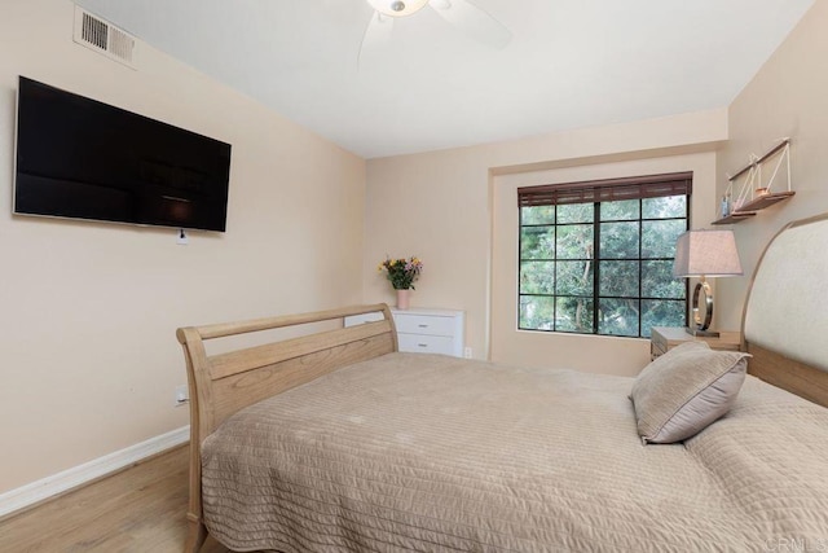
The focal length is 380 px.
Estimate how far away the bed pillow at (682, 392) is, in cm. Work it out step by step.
Edge pixels: (635, 426), (749, 354)
True span ≈ 38.5 cm
Span in pixels = √((749 − 635)² + (426 − 354)²) = 135 px
Depth = focal length × true span / span in pixels = 380 × 38.5 / 135 = 108.4 cm
